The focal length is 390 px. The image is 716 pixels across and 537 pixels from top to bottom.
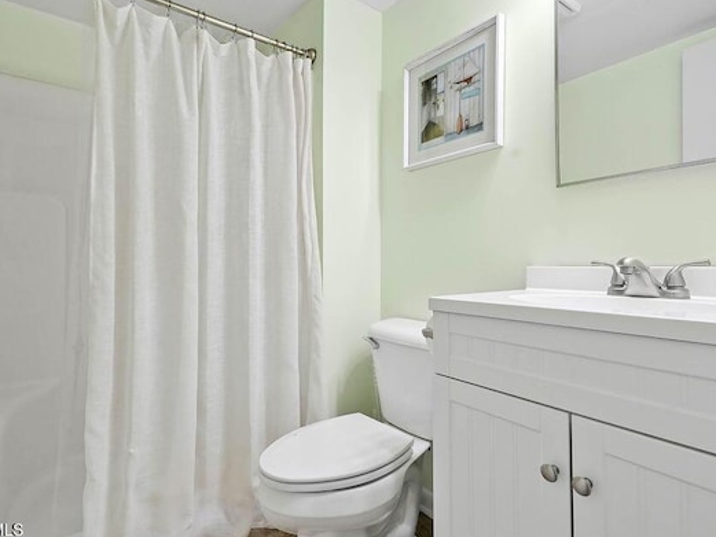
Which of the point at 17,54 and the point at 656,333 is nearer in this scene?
the point at 656,333

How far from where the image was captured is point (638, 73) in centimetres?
106

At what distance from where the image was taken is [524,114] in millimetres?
1298

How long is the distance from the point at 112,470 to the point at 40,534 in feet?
1.61

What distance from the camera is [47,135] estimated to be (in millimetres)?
1560

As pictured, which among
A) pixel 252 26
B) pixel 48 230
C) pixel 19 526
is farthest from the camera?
pixel 252 26

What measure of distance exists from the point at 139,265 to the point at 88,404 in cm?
44

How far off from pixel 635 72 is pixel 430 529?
5.30ft

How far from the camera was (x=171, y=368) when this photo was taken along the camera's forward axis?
1.27 metres

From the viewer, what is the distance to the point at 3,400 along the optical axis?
1472 millimetres

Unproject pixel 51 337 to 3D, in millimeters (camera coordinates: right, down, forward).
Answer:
(-1303, 291, 1570)

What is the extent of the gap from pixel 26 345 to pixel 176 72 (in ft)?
4.20

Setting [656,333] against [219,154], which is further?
[219,154]

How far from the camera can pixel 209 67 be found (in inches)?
52.5

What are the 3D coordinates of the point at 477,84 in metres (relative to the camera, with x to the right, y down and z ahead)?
(0.42, -0.66, 1.40)

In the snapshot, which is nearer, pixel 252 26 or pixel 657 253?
pixel 657 253

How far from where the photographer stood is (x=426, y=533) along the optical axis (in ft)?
4.77

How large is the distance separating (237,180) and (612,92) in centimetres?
121

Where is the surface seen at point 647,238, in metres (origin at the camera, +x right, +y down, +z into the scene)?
(0.75, -0.08, 1.05)

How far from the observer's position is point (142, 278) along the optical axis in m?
1.19

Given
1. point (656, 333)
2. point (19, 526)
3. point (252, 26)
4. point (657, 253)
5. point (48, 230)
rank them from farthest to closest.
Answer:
point (252, 26), point (48, 230), point (19, 526), point (657, 253), point (656, 333)

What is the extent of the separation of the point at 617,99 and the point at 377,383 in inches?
46.4

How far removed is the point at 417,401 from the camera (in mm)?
1350
